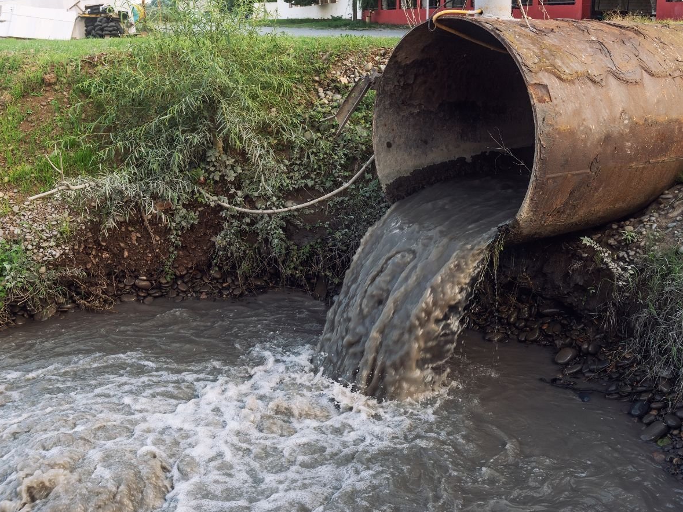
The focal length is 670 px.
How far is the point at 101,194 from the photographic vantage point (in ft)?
21.2

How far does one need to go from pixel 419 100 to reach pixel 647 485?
3615 millimetres

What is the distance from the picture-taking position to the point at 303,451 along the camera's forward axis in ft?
14.1

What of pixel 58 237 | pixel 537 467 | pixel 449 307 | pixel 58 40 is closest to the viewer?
pixel 537 467

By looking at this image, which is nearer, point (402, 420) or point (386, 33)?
point (402, 420)

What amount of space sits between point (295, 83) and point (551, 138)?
3.80 metres

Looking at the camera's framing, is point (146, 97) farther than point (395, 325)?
Yes

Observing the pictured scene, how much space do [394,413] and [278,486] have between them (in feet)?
3.43

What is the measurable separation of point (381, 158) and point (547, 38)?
6.00ft

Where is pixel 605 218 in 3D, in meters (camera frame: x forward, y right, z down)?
(5.05, 2.02, -0.29)

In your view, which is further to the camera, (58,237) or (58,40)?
(58,40)

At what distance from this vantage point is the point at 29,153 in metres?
7.06

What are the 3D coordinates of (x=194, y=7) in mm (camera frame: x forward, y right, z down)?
(6834, -1478, -2505)

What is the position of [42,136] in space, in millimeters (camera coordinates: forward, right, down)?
(7172, -3121, -1251)

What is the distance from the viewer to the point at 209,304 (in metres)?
6.70

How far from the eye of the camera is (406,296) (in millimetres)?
4901

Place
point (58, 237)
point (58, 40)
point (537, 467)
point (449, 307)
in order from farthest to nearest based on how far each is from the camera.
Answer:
1. point (58, 40)
2. point (58, 237)
3. point (449, 307)
4. point (537, 467)

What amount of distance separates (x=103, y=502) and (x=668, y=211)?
4499 millimetres

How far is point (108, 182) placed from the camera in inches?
253

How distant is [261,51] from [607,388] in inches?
187

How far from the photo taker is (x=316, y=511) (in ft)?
12.3

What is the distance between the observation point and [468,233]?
4869mm
